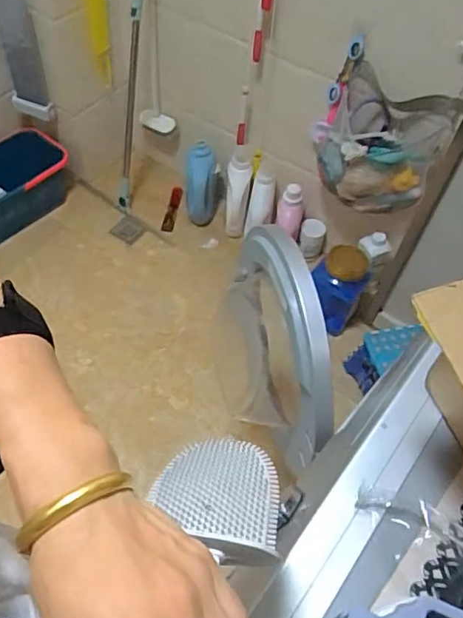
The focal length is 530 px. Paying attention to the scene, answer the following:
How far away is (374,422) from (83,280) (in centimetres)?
140.7

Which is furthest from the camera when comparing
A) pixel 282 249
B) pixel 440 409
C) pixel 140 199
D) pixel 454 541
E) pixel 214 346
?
pixel 140 199

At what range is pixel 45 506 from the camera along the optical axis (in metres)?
0.234

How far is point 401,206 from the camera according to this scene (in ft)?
5.058

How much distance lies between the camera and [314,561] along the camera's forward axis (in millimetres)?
409

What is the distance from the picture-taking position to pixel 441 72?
1336 mm

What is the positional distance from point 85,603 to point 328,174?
1.450m

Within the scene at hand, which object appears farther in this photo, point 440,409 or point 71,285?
point 71,285

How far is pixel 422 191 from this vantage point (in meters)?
1.472

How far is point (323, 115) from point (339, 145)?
0.684 ft

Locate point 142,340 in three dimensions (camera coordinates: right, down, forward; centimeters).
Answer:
(-28.2, 10.4, 163.8)

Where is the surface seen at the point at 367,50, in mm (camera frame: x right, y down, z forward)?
(340, -641, 1399)

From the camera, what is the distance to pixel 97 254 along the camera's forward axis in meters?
1.791

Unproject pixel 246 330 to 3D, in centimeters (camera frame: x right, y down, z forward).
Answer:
(4.2, 7.1, 157.2)

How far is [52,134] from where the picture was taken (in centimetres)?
184.6

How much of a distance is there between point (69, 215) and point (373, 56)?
1.094 metres

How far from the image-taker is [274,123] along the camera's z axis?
5.458 feet

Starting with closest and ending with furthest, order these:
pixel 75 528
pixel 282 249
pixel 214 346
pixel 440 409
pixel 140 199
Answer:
pixel 75 528 < pixel 440 409 < pixel 282 249 < pixel 214 346 < pixel 140 199

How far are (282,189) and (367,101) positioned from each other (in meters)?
0.415

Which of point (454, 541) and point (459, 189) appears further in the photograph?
point (459, 189)

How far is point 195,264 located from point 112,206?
0.396 metres

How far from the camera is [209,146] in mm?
1830

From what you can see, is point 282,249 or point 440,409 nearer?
point 440,409
